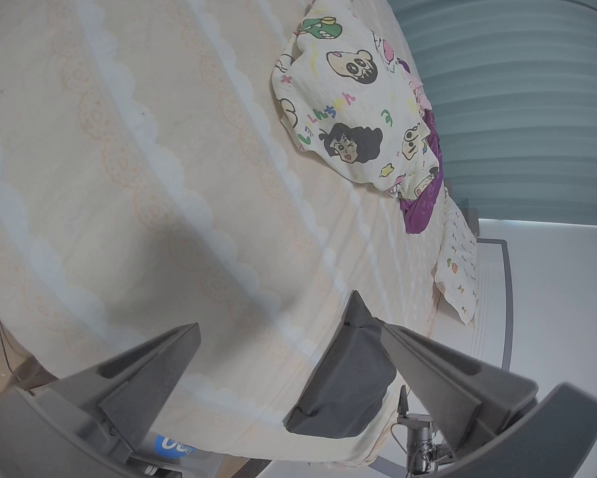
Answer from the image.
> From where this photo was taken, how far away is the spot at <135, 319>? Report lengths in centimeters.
Maybe 8.0 centimeters.
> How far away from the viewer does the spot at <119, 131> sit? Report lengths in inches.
Maybe 2.7 inches.
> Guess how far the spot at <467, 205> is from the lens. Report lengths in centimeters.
I'd say 130.7 centimeters.
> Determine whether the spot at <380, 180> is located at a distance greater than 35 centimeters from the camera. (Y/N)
N
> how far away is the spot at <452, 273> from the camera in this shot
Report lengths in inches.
I'd say 29.7 inches.
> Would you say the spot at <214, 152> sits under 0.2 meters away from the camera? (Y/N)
Y
